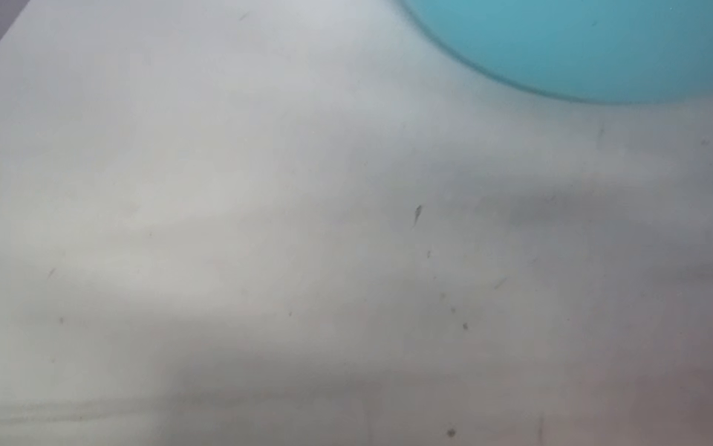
Need depth of point <686, 293> from the camera. Report lengths in centimetres. Number only.
16.7
Tell me the distance from the viewpoint to point <232, 60>. Report lengths in centimetres. Number only.
20.5
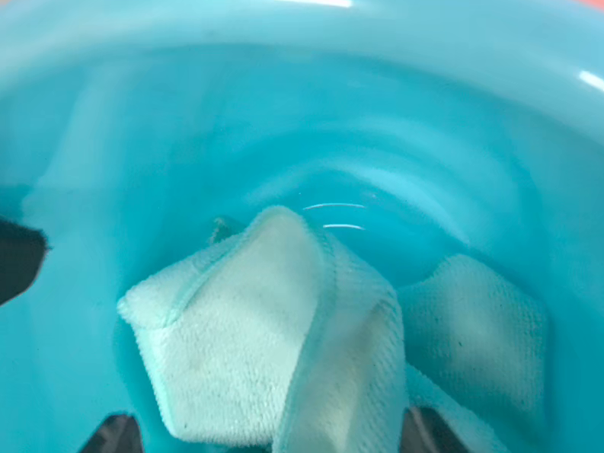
Need depth of point <458, 19> from the camera. Report lengths in centimetres. Number only.
7.7
Tell me the distance from the viewpoint to point <597, 33>. Report lengths in centimetres. Number only.
7.5
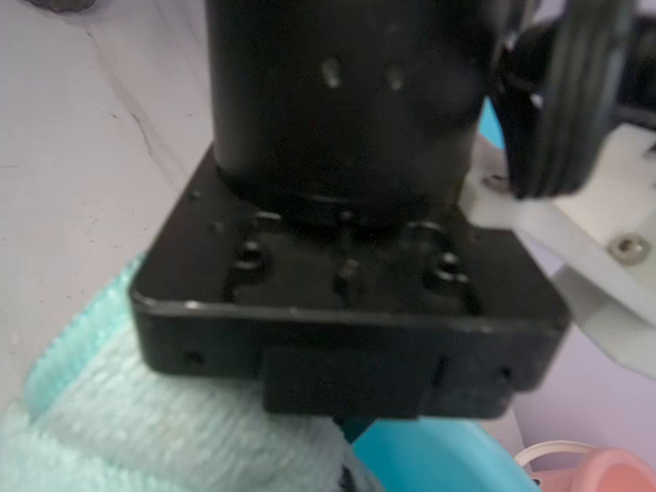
Need depth of point <501, 348> from the camera. Report lengths in centimetres. Number only.
6.3
Tell me the distance from the viewpoint to point <201, 383>. Report lengths in centimetres. Number only.
6.8
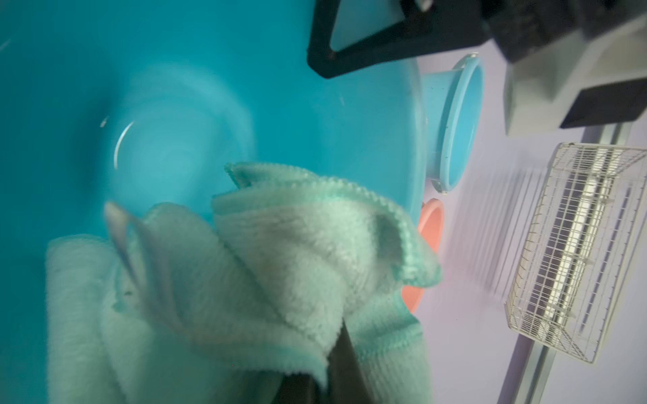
Need depth of the cloth at <280, 262> from the camera. Report lengths in centimetres. Number only.
7.0
Tell me the distance from the viewpoint to point <94, 108>. Report lengths in centimetres. Number only.
16.3
